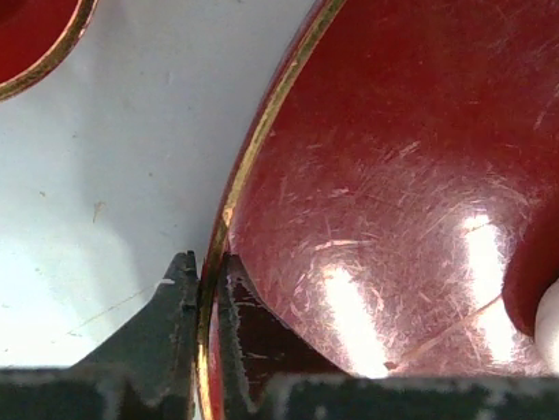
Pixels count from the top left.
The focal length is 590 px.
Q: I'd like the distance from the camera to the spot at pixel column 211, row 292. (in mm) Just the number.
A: 120
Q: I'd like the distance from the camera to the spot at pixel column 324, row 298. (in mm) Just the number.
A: 169
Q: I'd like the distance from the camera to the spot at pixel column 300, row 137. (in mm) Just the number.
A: 140
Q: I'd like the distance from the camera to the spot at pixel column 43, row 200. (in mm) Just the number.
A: 132
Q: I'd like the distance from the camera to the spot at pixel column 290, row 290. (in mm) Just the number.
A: 165
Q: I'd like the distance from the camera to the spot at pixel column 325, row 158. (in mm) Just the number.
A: 145
